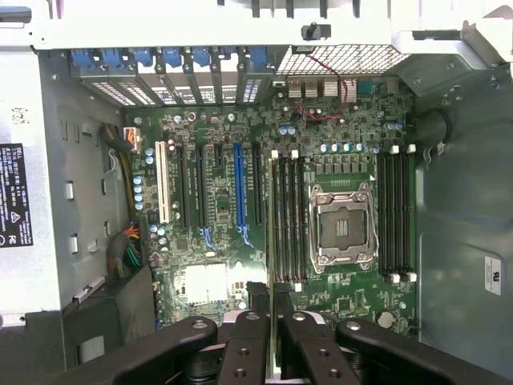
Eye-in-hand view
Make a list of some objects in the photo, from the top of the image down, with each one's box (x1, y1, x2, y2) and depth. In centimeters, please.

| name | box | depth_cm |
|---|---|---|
| green motherboard | [125, 90, 416, 332] | 35.5 |
| white expansion slot | [156, 141, 170, 223] | 33.3 |
| black memory slot | [252, 143, 263, 225] | 34.7 |
| blue expansion slot | [233, 143, 254, 248] | 34.9 |
| black memory slot | [213, 144, 224, 168] | 34.2 |
| black memory slot | [196, 145, 207, 228] | 34.1 |
| black memory slot | [176, 146, 190, 229] | 34.5 |
| black memory slot | [377, 154, 386, 274] | 36.5 |
| black memory slot | [396, 154, 407, 271] | 37.0 |
| black memory slot | [404, 155, 415, 271] | 37.3 |
| black memory slot | [393, 155, 404, 271] | 37.3 |
| black memory slot | [386, 156, 396, 271] | 36.7 |
| black memory slot | [279, 157, 290, 282] | 36.0 |
| black memory slot | [297, 157, 308, 282] | 36.6 |
| black memory slot | [288, 160, 301, 282] | 36.5 |
| black memory slot | [271, 162, 281, 282] | 35.5 |
| silver CPU socket | [309, 182, 378, 274] | 36.7 |

